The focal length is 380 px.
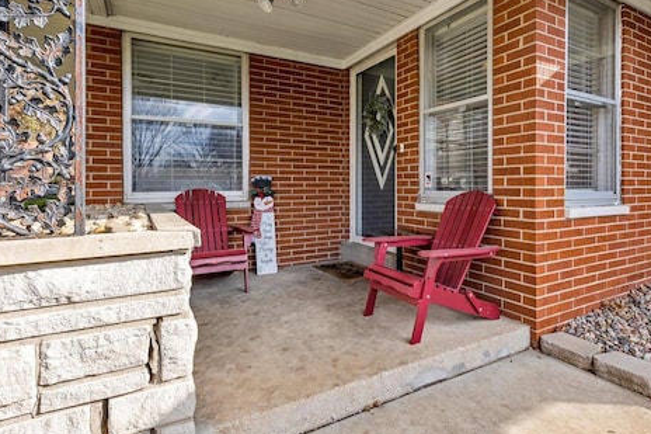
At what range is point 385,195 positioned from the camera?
14.1 feet

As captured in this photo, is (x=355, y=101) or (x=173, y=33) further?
(x=355, y=101)

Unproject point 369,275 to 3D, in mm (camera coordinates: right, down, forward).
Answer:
(309, 391, 2562)

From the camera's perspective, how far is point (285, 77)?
421 centimetres

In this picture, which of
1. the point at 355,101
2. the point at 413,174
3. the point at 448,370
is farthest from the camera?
the point at 355,101

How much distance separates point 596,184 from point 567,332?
1.23 metres

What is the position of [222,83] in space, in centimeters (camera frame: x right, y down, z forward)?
(-109, -144, 402)

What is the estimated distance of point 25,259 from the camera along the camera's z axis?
1231mm

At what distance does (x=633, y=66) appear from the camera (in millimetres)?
2826

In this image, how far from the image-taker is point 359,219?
4632mm

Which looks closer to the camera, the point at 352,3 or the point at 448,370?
the point at 448,370

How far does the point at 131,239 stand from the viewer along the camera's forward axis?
4.44 ft

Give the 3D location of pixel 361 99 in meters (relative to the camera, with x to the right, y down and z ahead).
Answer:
(0.45, -1.45, 4.50)

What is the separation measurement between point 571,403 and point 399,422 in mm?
884

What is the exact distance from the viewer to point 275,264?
4.16 metres

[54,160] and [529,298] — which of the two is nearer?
[54,160]

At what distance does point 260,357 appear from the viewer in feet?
7.07

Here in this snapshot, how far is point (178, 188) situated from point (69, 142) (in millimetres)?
2638

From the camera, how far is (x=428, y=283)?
2.26m

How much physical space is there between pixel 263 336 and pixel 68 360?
1.24 meters

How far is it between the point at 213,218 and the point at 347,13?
2.27 m

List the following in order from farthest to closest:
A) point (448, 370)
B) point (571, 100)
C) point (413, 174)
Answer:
1. point (413, 174)
2. point (571, 100)
3. point (448, 370)

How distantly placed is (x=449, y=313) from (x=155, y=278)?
2070 millimetres
